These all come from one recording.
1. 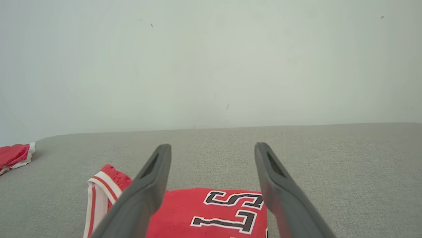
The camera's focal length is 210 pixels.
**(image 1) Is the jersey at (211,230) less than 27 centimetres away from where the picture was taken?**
Yep

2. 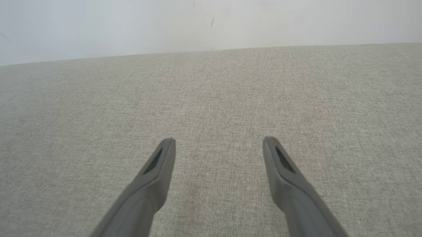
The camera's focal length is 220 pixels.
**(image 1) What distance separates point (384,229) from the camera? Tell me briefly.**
The range from the camera to point (384,229) is 19.4 centimetres.

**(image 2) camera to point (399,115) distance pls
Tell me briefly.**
Point (399,115) is at a depth of 15.2 centimetres.

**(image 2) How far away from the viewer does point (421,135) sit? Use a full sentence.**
Relative to the camera, point (421,135) sits at a depth of 13.4 centimetres.

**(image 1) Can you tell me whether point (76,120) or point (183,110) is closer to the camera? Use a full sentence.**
In the comparison between point (76,120) and point (183,110), the closer to the camera is point (183,110).

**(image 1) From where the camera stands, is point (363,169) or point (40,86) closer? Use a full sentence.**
Point (363,169) and point (40,86) differ in depth, and the closer of them is point (363,169).

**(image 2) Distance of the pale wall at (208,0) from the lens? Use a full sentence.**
The pale wall at (208,0) has a depth from the camera of 44.1 centimetres.

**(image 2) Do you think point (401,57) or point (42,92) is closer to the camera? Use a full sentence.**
Comparing how far point (401,57) and point (42,92) are from the camera, the nearer is point (401,57).

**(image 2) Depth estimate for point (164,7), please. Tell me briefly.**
The image puts point (164,7) at a depth of 46.8 centimetres.

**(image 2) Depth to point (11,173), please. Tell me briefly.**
Looking through the camera, point (11,173) is about 16.7 centimetres away.

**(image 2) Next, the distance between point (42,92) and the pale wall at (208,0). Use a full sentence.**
Going straight from point (42,92) to the pale wall at (208,0) covers 32.7 centimetres.

